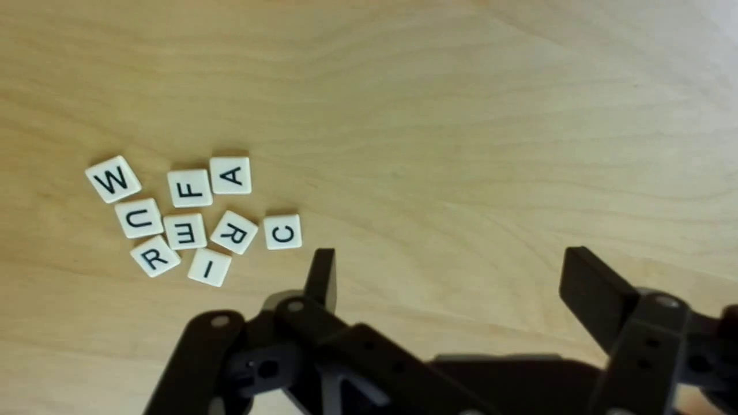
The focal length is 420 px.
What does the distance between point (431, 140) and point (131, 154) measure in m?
0.15

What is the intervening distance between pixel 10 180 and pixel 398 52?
19.6 cm

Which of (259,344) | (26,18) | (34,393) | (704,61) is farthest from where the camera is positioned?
(34,393)

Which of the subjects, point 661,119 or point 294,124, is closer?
point 294,124

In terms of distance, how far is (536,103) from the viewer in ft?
0.73

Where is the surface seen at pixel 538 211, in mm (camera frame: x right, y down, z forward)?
(98, 0, 249)

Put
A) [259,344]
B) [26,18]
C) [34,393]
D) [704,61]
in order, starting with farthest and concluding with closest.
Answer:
[34,393]
[704,61]
[26,18]
[259,344]

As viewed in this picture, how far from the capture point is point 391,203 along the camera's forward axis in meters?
0.23

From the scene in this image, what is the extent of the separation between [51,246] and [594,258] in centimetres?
25.2

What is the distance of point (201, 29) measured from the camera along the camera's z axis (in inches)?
7.47

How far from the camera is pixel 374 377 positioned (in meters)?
0.08

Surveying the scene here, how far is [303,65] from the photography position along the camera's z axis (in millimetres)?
201

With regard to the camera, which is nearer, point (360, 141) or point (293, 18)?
point (293, 18)

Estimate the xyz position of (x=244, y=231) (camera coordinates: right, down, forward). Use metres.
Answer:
(-0.068, 0.011, 0.224)

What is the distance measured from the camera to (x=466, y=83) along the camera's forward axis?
8.46 inches

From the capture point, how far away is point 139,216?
0.700 feet

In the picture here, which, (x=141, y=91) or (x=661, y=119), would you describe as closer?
(x=141, y=91)

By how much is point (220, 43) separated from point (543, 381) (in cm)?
18.5

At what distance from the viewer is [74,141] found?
200 mm

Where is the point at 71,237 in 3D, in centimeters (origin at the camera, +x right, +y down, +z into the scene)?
(-15.4, 1.3, 21.7)

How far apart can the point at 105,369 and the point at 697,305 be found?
1.269ft

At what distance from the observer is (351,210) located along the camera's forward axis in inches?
9.17

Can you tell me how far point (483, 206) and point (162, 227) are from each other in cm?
17.4
